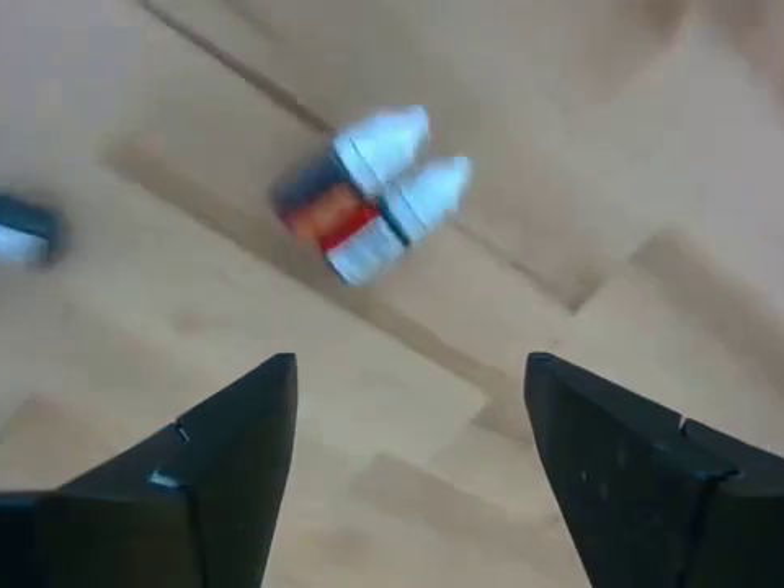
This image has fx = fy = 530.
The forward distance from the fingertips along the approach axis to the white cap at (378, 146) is 64 mm.
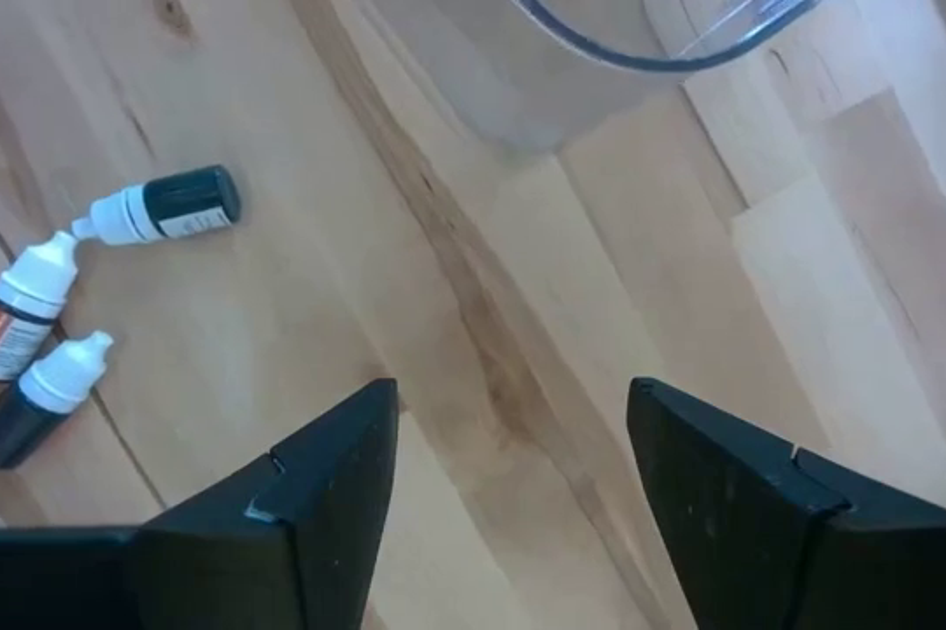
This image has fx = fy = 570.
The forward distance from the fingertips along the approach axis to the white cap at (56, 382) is 57 mm.
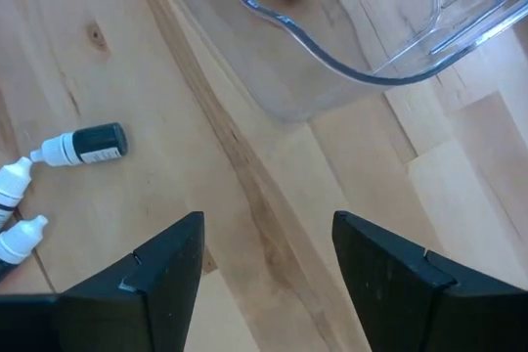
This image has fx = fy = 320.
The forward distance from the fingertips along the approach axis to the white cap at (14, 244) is 44 mm.
